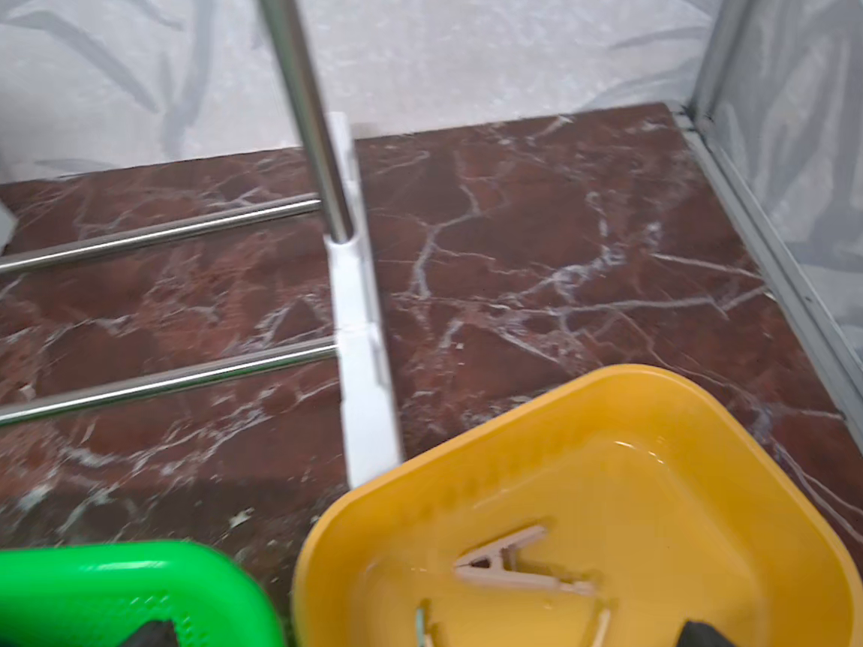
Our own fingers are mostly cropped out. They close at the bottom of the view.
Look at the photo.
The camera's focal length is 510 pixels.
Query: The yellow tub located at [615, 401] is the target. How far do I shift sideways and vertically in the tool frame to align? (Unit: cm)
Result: 11.5 cm right, 7.1 cm down
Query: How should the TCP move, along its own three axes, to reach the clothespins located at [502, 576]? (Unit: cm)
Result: 4.3 cm right, 14.3 cm down, 14.1 cm forward
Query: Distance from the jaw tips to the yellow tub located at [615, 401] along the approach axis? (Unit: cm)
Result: 20.0 cm
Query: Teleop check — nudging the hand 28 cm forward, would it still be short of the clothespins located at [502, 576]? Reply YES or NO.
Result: NO
